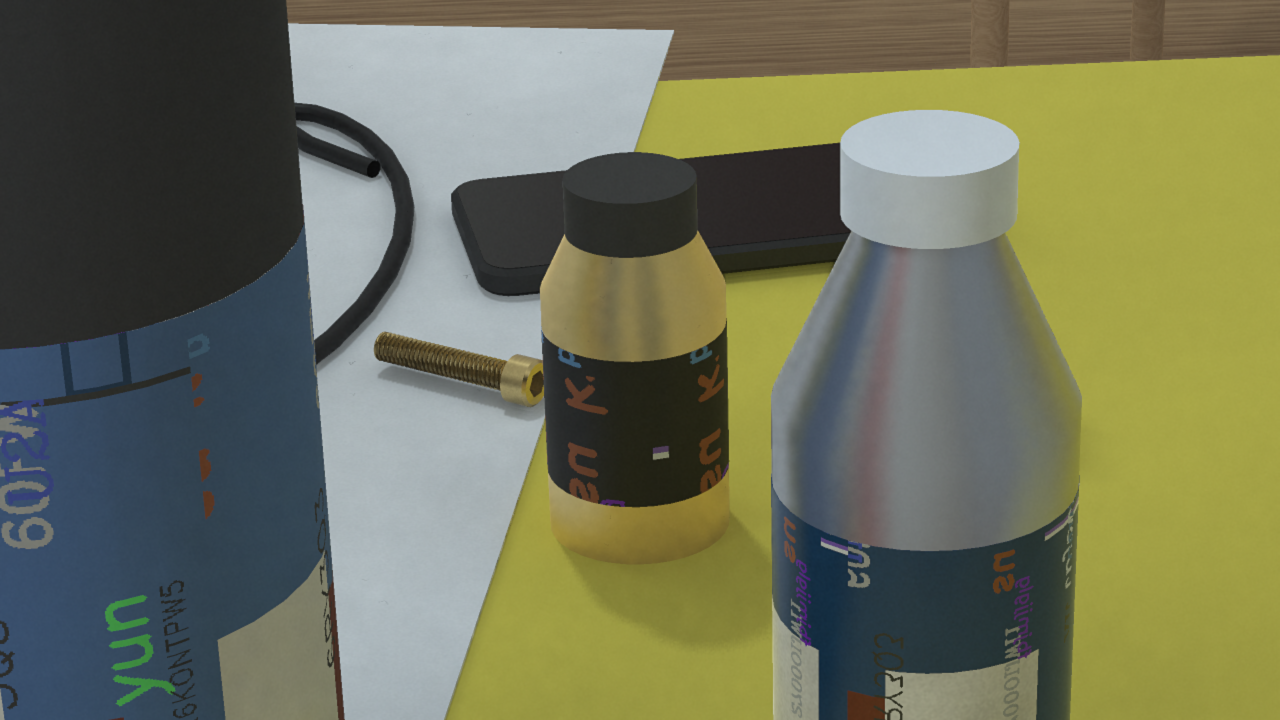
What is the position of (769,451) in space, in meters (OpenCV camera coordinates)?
(0.032, 0.022, 0.764)

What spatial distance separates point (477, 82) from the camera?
995 millimetres

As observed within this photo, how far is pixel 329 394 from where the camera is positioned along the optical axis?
79.7cm

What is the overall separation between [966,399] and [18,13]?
6.76 inches

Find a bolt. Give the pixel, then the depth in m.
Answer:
[467,366], 0.791 m

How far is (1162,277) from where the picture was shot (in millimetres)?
850

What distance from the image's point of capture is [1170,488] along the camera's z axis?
742 mm

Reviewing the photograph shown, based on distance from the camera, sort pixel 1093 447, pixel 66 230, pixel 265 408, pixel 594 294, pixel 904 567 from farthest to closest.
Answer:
pixel 1093 447
pixel 594 294
pixel 904 567
pixel 265 408
pixel 66 230

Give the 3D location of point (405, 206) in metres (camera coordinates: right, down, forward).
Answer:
(-0.067, -0.044, 0.892)

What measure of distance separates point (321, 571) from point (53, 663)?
0.05 metres

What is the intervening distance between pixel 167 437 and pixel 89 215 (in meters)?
0.04

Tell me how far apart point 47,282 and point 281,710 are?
0.09m

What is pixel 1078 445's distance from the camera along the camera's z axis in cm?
54.1

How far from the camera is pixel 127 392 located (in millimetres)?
475

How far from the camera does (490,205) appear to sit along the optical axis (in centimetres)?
88.4

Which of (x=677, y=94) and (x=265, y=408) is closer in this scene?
(x=265, y=408)

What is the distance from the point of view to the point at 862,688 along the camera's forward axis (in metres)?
0.54
